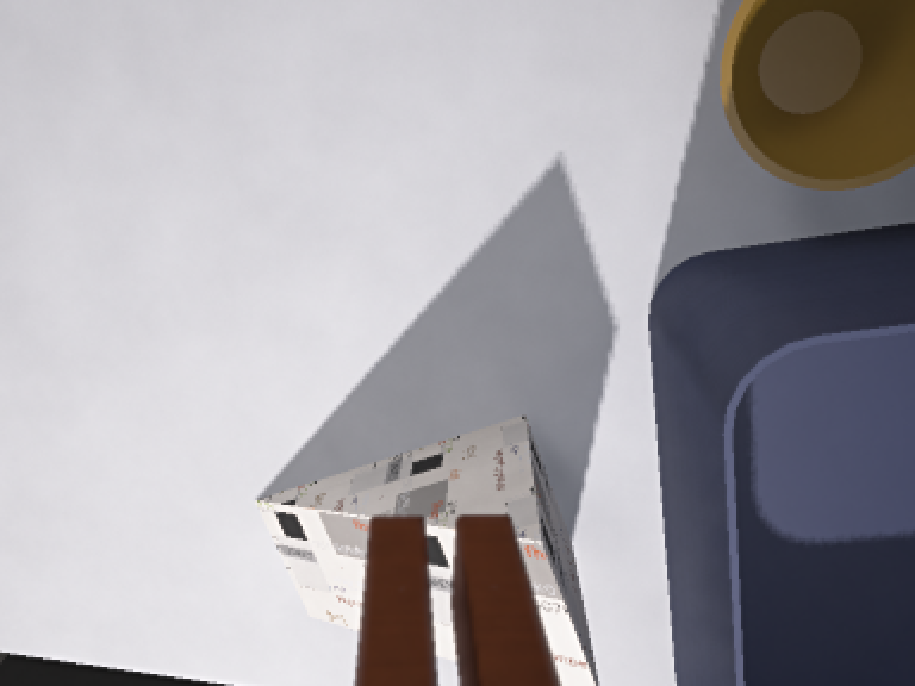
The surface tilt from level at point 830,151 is 63°.
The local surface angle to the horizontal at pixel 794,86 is 0°.
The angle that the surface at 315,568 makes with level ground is 40°.
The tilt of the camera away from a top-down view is 17°.
